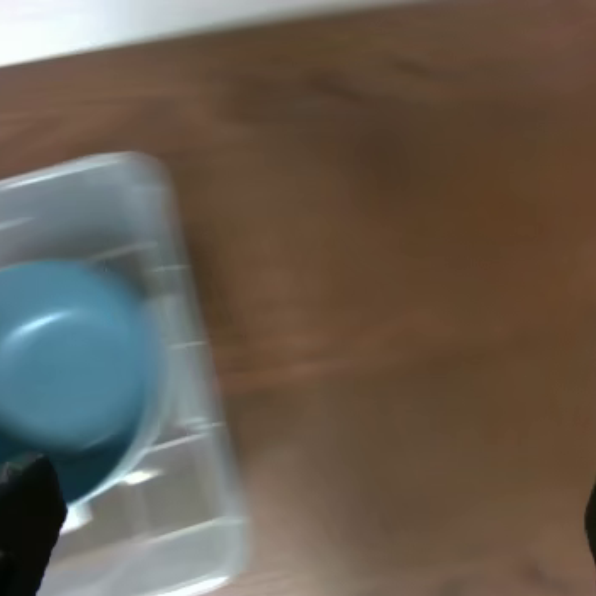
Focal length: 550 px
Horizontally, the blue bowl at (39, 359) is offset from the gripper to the left.
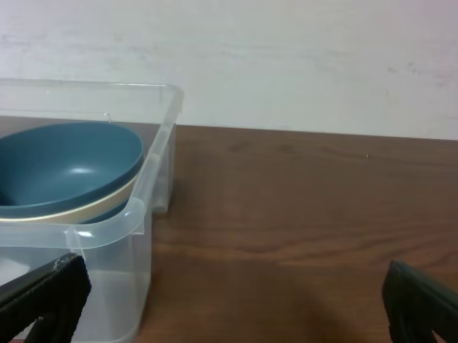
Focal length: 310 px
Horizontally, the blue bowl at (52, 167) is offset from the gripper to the left.
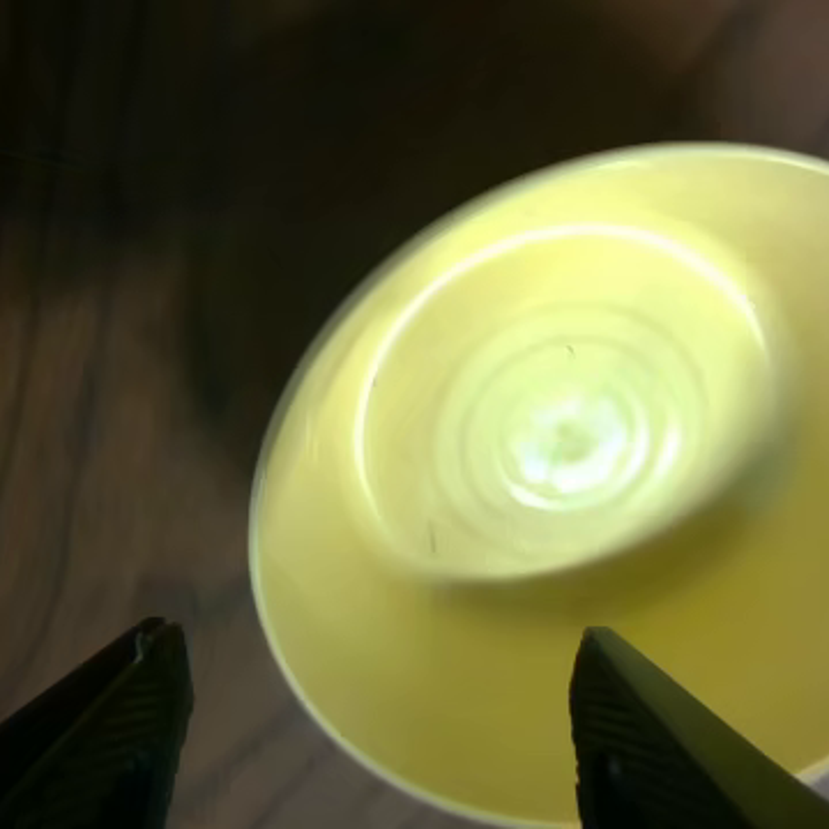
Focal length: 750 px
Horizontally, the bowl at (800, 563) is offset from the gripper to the right.
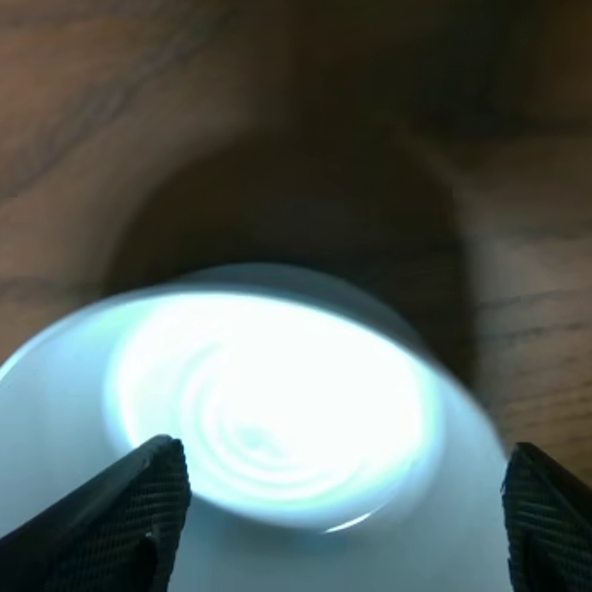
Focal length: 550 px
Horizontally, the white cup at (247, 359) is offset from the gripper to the left.
